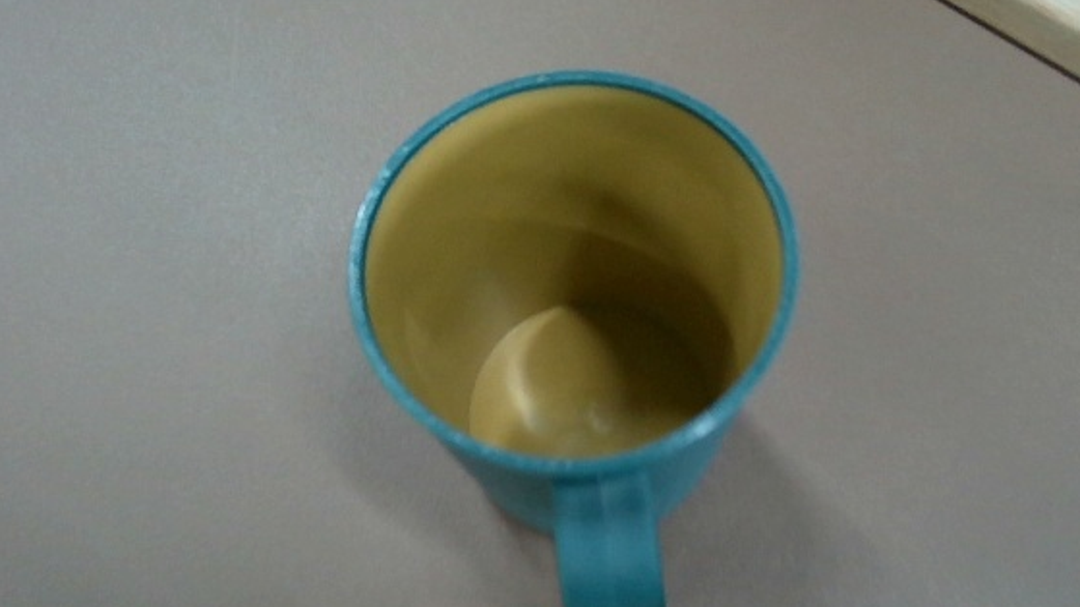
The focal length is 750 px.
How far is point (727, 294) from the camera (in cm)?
18.7
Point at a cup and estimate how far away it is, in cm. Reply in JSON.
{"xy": [572, 300], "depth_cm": 23.4}
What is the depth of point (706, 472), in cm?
22.0
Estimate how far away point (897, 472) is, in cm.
21.9
